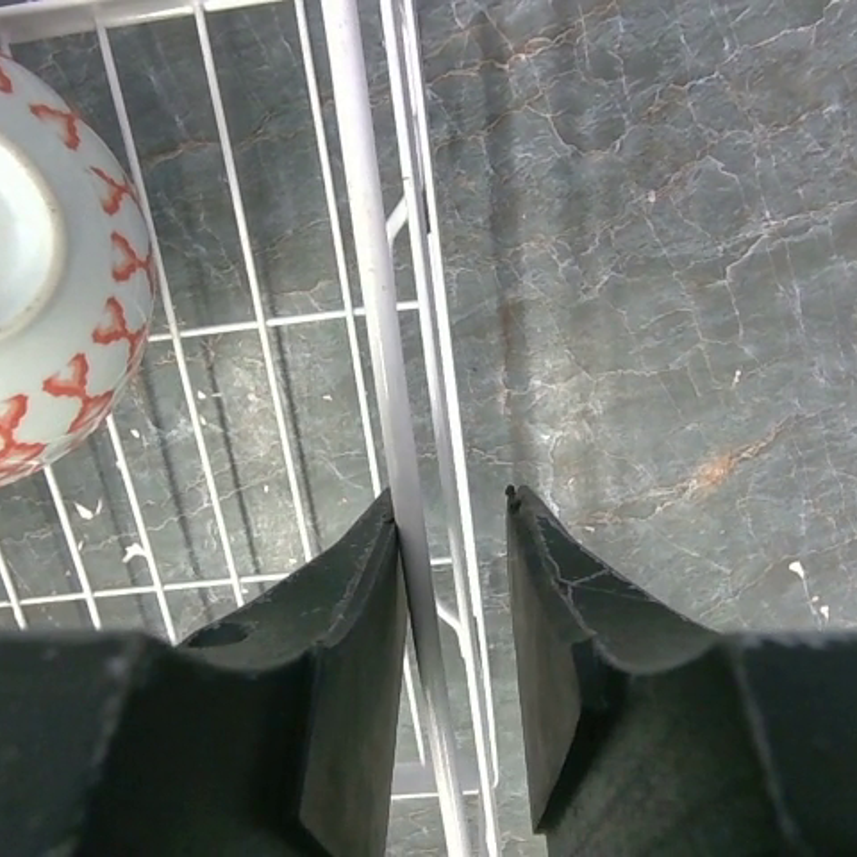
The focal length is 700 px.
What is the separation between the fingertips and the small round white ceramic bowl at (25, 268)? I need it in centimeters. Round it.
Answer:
roughly 10 centimeters
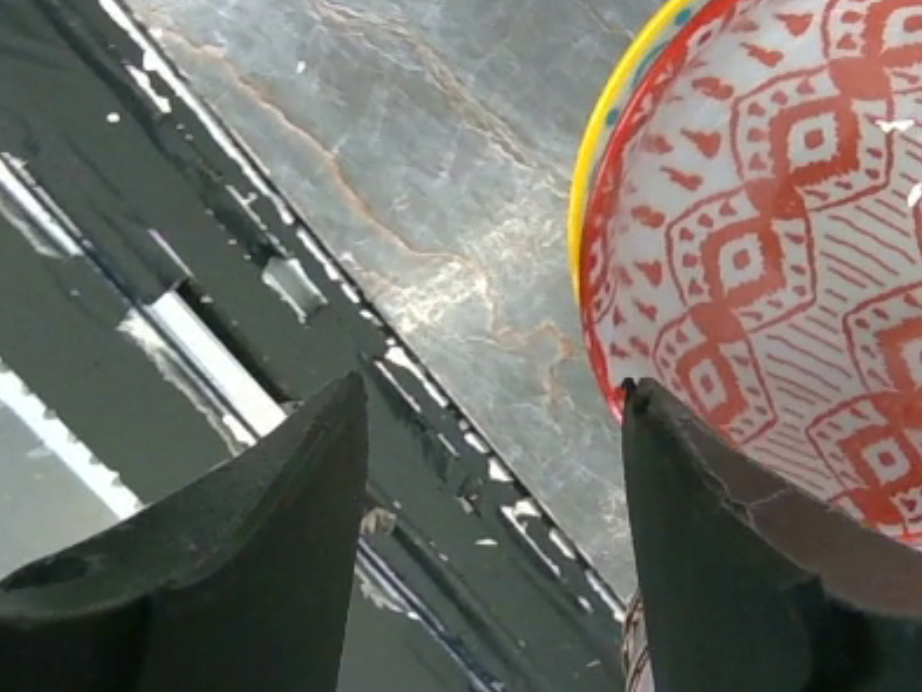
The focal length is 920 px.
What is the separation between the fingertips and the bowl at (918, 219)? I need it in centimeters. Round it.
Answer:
roughly 11 centimeters
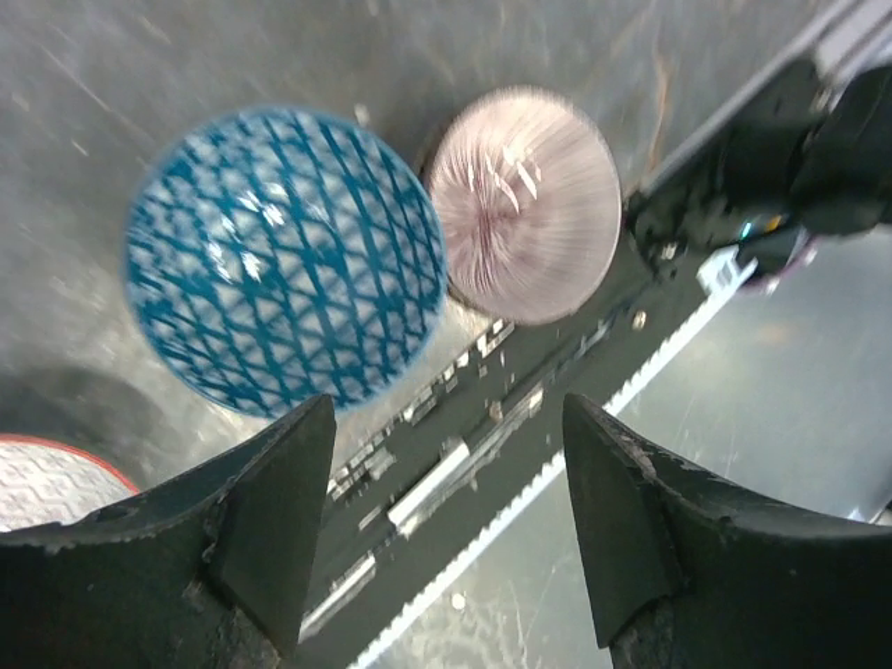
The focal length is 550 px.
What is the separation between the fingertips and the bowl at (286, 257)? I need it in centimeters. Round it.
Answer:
roughly 13 centimeters
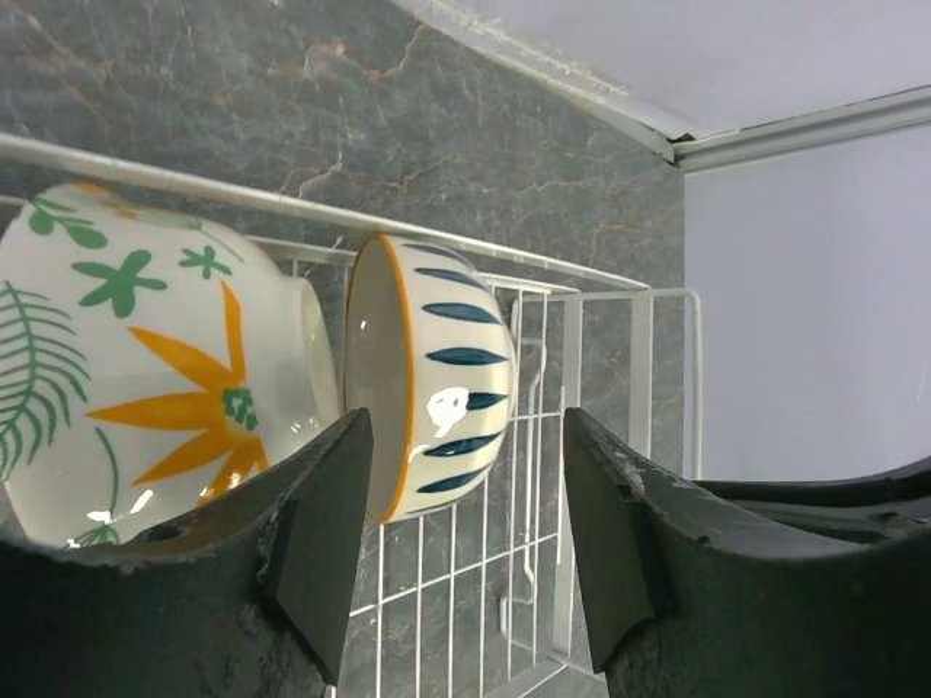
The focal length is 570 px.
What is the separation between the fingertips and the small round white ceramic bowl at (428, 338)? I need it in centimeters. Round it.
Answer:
roughly 4 centimeters
